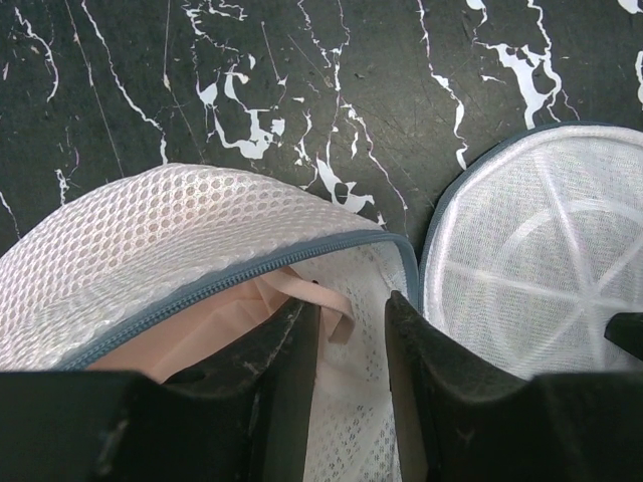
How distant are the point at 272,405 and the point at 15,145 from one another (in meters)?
0.20

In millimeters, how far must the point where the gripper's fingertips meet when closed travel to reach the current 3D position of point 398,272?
35

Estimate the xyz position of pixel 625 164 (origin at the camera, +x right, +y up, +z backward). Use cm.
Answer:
(14.2, 3.6, -19.1)

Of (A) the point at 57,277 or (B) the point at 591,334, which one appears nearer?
(A) the point at 57,277

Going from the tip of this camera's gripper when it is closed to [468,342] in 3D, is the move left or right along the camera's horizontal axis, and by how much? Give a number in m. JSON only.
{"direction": "right", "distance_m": 0.061}

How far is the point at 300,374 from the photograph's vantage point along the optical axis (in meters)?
0.10

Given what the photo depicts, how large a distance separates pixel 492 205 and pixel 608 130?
0.204ft

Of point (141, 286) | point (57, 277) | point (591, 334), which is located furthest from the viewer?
point (591, 334)

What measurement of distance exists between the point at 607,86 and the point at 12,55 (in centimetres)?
26.7

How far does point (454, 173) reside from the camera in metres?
0.20

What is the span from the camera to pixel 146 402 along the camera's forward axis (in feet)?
0.13

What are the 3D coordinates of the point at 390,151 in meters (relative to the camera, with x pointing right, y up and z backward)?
(0.032, 0.041, -0.198)

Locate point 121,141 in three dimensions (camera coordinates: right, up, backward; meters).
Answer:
(-0.090, 0.045, -0.203)

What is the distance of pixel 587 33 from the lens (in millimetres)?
187

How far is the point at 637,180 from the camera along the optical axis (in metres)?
0.19

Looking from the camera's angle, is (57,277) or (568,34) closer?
(57,277)

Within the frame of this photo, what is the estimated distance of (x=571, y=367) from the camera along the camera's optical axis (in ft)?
0.66

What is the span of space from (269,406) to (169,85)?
17.1 centimetres

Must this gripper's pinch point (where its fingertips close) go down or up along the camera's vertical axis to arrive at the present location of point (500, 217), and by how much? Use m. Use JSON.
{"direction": "up", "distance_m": 0.031}

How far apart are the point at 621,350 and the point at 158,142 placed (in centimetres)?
24.4

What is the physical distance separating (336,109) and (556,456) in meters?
0.18

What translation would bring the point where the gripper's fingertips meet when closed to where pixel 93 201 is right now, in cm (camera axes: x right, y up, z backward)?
(-8.6, 3.3, -0.2)

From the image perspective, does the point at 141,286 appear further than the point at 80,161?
No

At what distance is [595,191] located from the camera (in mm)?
195

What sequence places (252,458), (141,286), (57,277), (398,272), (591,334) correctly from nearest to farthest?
(252,458) → (141,286) → (57,277) → (398,272) → (591,334)

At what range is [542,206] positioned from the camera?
0.644 feet

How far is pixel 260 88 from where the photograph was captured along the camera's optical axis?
0.648 feet
